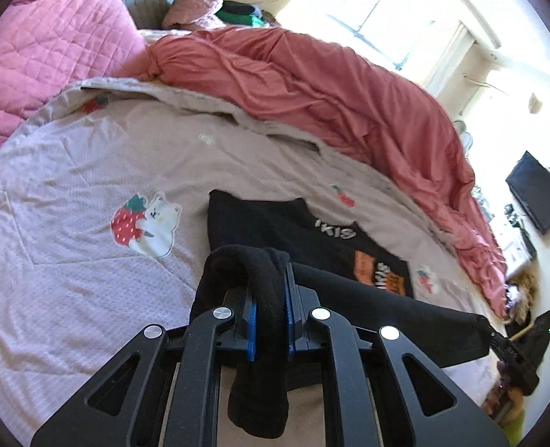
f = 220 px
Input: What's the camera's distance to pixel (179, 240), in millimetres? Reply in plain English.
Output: The range from the camera to pixel (179, 240) is 243 mm.
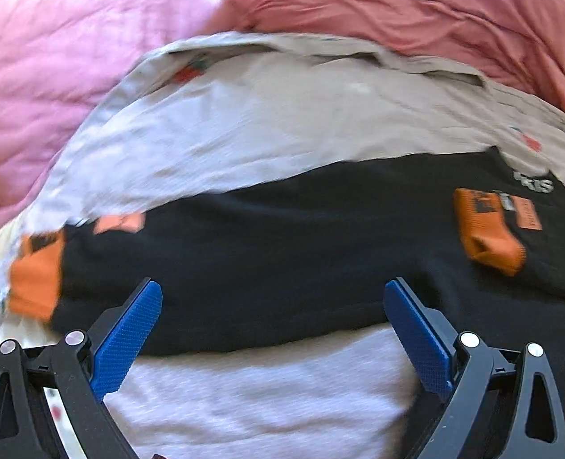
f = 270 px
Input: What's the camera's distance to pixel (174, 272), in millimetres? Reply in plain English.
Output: The range from the camera to pixel (174, 272) is 177 mm.
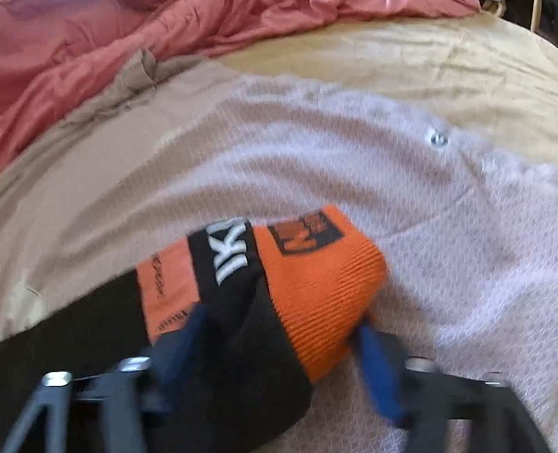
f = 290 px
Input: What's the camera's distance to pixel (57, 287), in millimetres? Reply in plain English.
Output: The range from the camera to pixel (57, 287) is 160 mm.
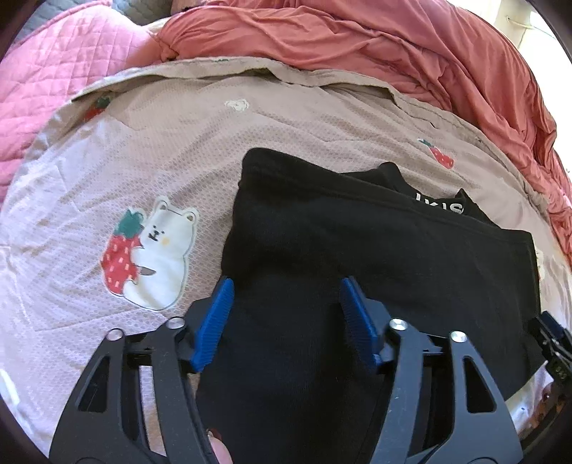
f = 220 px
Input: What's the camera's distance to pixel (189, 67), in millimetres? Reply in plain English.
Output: The range from the camera to pixel (189, 67) is 261 mm.
